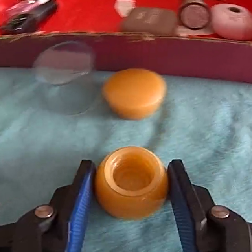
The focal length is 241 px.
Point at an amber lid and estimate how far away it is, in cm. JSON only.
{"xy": [135, 92], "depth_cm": 14.6}
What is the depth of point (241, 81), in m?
0.17
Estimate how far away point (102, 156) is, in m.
0.14
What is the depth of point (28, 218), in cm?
7.3
